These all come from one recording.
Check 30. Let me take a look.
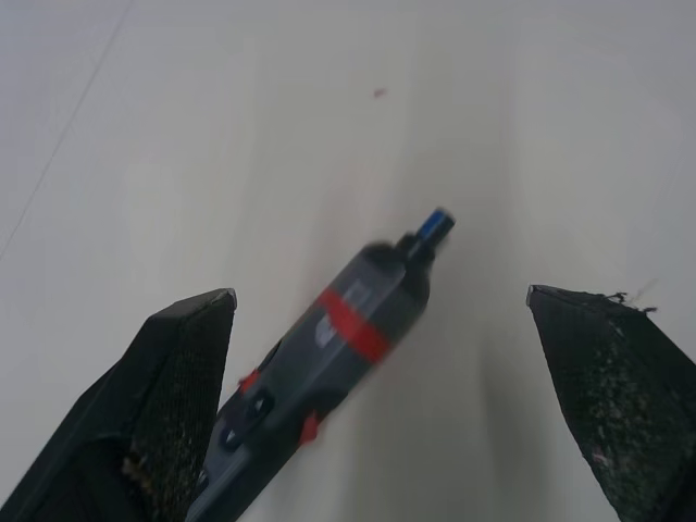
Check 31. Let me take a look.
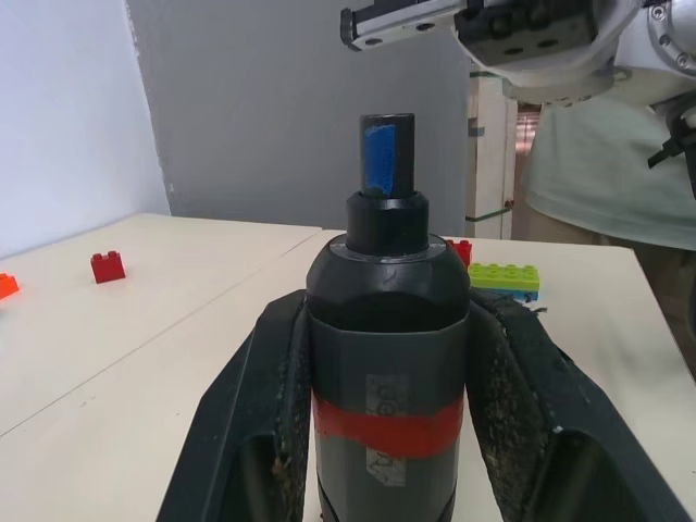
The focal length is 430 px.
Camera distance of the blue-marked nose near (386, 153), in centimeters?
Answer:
7.7
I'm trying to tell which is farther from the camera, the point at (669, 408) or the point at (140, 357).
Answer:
point at (140, 357)
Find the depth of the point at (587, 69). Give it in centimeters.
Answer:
17.6
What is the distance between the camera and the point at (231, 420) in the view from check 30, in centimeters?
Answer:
15.8
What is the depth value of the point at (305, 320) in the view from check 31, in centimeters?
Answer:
8.3
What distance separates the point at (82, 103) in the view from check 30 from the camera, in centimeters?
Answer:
31.4
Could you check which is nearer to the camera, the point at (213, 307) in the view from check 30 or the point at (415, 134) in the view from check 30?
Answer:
point at (213, 307) in the view from check 30
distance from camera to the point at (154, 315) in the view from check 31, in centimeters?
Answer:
40.6
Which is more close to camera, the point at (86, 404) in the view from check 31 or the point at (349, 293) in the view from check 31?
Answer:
point at (349, 293) in the view from check 31
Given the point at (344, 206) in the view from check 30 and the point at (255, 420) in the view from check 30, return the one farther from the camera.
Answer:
point at (344, 206) in the view from check 30
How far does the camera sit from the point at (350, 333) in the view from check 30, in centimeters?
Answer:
15.6
